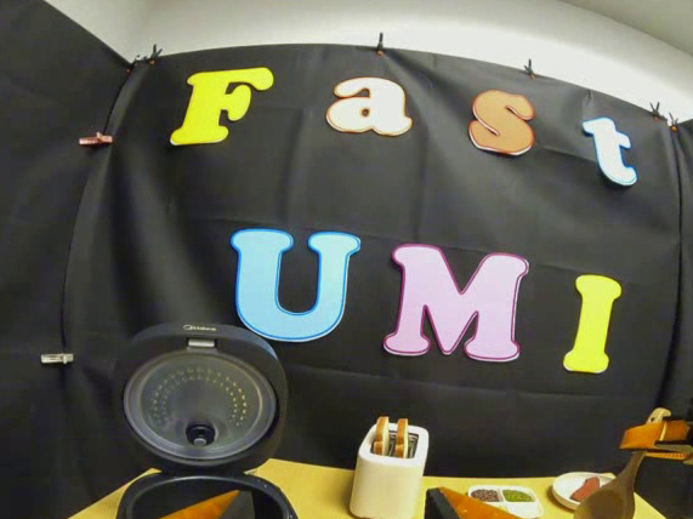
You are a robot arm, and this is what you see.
From the lens, the spot at pixel (245,302) is about 100.7 centimetres away.
From the look of it, the spot at pixel (478,302) is 95.0 centimetres from the camera.
The estimated depth of the spot at pixel (629,214) from the camera is 94.0 centimetres.
The spot at pixel (165,279) appears at a camera distance of 102.9 centimetres.
In this image, the depth of the spot at pixel (336,129) is roughly 108.9 centimetres.
The spot at pixel (283,382) has a depth from the camera of 48.0 centimetres.
The depth of the spot at pixel (55,495) is 69.1 centimetres.
The vector from the spot at pixel (165,279) to the spot at pixel (336,129) has a length of 68.4 centimetres.
